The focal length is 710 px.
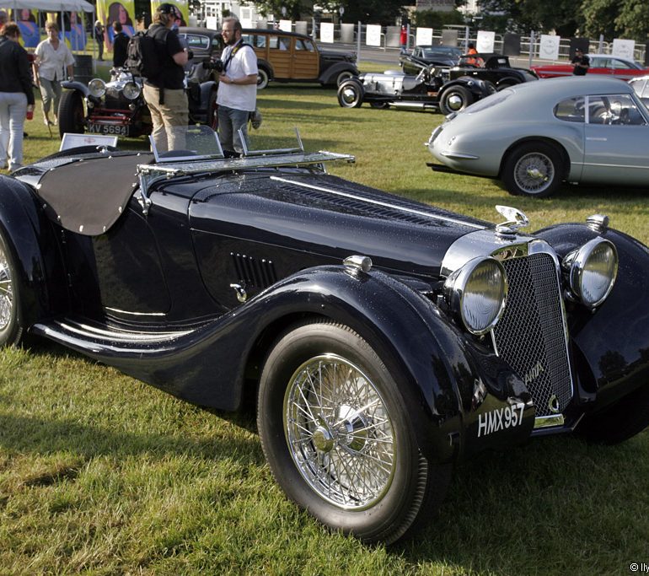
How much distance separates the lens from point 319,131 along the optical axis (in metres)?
14.3

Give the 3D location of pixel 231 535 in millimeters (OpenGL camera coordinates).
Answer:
(-352, -936, -2666)

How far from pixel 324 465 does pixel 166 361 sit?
3.12ft

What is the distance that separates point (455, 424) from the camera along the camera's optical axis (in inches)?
92.3

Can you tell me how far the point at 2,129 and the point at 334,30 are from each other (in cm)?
3660

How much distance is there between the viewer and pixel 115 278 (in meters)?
3.97

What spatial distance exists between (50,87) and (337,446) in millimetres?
11661

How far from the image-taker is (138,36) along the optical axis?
29.3ft

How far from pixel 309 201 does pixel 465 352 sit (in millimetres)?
1326

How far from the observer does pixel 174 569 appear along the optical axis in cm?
250

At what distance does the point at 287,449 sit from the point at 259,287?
87cm

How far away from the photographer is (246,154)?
169 inches

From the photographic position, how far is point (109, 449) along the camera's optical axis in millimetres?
3297

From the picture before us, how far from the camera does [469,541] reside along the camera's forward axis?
2.70 meters

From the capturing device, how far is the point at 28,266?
4.03m

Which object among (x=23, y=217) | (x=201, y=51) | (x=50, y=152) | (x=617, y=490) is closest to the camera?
(x=617, y=490)

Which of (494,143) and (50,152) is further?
(50,152)

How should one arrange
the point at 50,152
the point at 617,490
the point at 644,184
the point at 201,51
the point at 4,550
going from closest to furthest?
the point at 4,550 → the point at 617,490 → the point at 644,184 → the point at 50,152 → the point at 201,51

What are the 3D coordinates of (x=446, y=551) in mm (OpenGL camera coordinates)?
(454, -981, -2633)

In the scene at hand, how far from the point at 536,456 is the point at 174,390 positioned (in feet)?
5.70

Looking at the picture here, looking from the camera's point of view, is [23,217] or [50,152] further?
[50,152]

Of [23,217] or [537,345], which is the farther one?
[23,217]

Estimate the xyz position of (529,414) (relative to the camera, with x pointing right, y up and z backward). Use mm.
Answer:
(755, -465, -2598)
